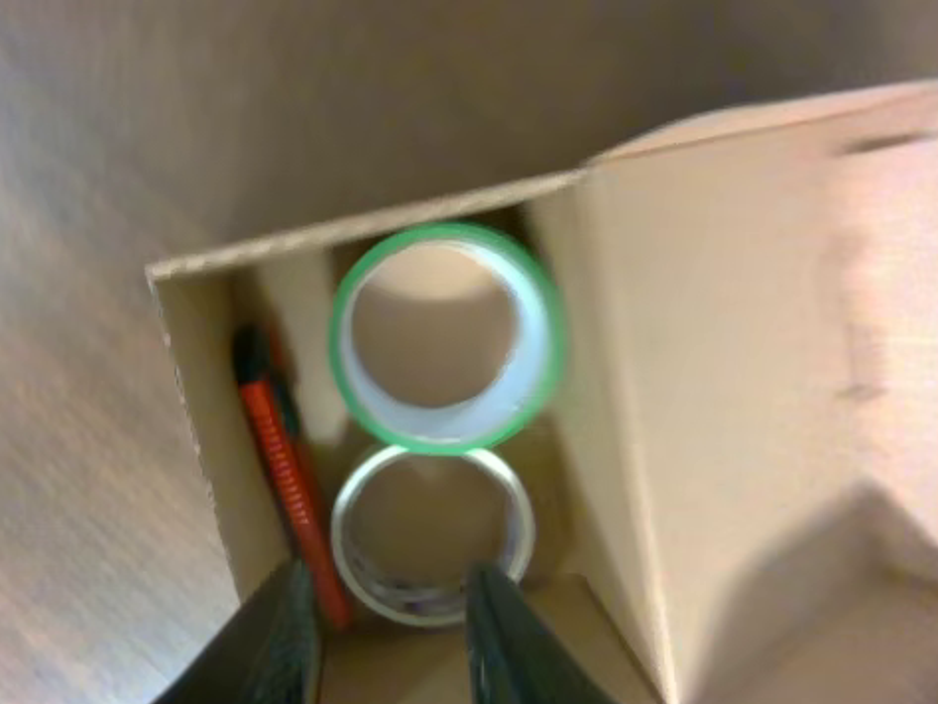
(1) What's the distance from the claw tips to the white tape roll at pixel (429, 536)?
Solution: roughly 23.0 centimetres
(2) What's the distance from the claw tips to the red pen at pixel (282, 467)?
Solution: roughly 19.5 centimetres
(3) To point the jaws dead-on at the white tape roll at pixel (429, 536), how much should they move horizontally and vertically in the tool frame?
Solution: 1.8 centimetres right, 14.2 centimetres down
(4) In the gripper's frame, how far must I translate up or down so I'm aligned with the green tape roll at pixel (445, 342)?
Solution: 4.9 centimetres down
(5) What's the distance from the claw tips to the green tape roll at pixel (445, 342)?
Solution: roughly 21.3 centimetres
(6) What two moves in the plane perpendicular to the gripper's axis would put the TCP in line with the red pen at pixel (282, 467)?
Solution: 4.9 centimetres left, 9.1 centimetres down
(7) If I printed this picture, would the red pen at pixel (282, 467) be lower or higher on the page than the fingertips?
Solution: higher
